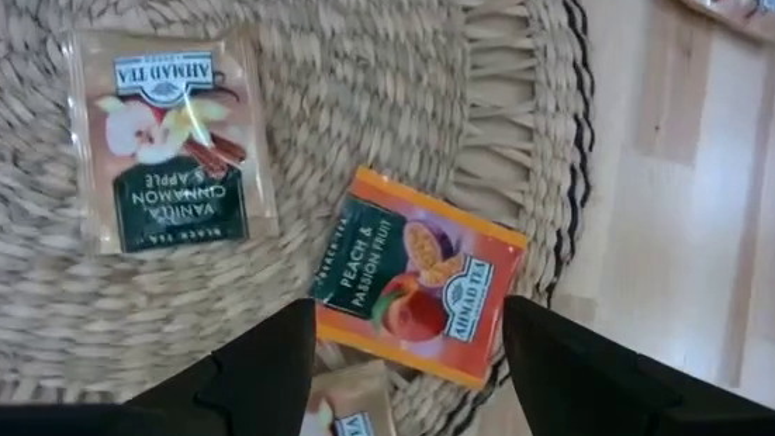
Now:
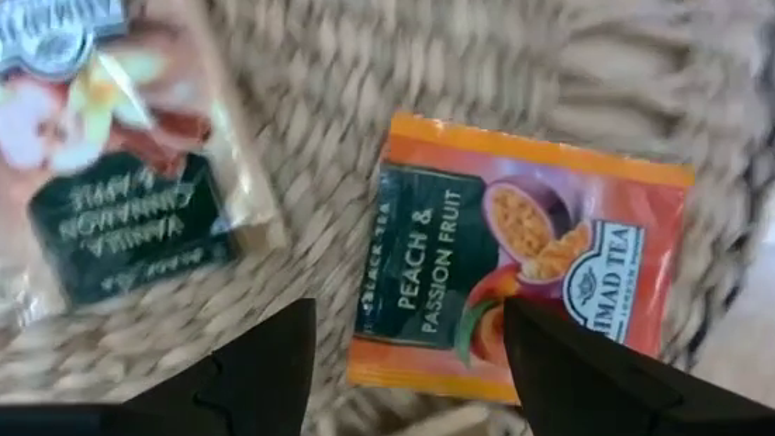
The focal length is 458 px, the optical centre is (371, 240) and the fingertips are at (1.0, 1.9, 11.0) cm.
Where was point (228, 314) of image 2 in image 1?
[226, 275]
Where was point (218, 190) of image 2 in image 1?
[243, 192]
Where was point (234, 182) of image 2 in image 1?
[254, 189]
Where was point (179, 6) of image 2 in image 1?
[245, 84]
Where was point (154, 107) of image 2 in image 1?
[214, 135]
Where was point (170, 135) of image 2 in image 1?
[222, 153]
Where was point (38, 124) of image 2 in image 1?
[138, 130]
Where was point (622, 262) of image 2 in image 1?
[479, 282]
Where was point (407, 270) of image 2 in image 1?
[350, 262]
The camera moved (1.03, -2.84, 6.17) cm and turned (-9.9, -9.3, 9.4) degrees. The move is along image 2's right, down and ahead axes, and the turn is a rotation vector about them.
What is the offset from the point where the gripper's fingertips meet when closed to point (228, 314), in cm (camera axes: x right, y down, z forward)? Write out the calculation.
Match in image 1: (226, 275)
Lens distortion: small
With the camera's turn undone = (226, 275) rotated by (9.9, 9.3, -9.4) degrees = (305, 212)
Parallax in y = 212 - 314 = -102 px
Pixels from centre = 212 - 240 = -28 px
Depth = (focal length * move down - pixels from centre * move ahead) / parallax = (458 * (-2.84) - (-28) * 6.17) / (-102) = (-1300.72 - (-172.76)) / (-102) = -1127.96 / (-102) = 11.1 cm
Right of the camera = (x - centre x) * depth / focal length = (228 - 371) * 11.1 / 458 = -3.5 cm
Down from the camera = (y - centre y) * depth / focal length = (314 - 240) * 11.1 / 458 = 1.8 cm
Offset = (right, down, depth) - fingertips = (-3.5, 1.8, 11.1) - (1.0, 1.9, 11.0) = (-4.5, -0.1, 0.1) cm
If I closed now, would that point be between the fingertips? maybe
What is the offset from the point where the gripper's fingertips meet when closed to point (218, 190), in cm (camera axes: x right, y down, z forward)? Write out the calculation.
Match in image 1: (243, 192)
Lens distortion: small
With the camera's turn undone = (243, 192) rotated by (9.9, 9.3, -9.4) degrees = (305, 129)
Parallax in x = 305 - 218 = 87 px
Pixels from centre = 305 - 371 = -66 px
Depth = (focal length * move right - pixels from centre * move ahead) / parallax = (458 * 1.03 - (-66) * 6.17) / 87 = (471.74 - (-407.22)) / 87 = 878.96 / 87 = 10.1 cm
Right of the camera = (x - centre x) * depth / focal length = (218 - 371) * 10.1 / 458 = -3.4 cm
Down from the camera = (y - centre y) * depth / focal length = (190 - 240) * 10.1 / 458 = -1.1 cm
Offset = (right, down, depth) - fingertips = (-3.4, -1.1, 10.1) - (1.0, 1.9, 11.0) = (-4.4, -3.0, -0.9) cm
If I closed now, would that point be between the fingertips? no
